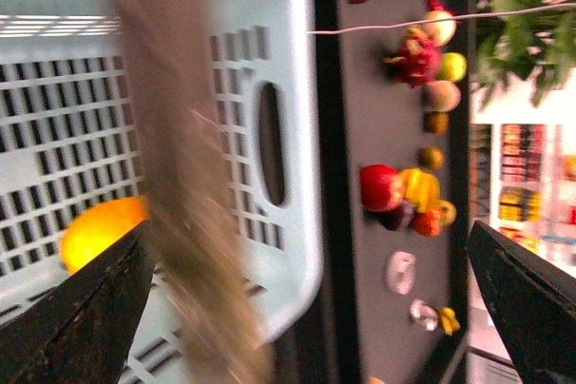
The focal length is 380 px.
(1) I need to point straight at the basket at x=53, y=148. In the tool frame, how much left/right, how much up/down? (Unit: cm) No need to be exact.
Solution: Left 21 centimetres, down 9 centimetres
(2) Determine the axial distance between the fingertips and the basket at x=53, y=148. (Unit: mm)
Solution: 223 millimetres
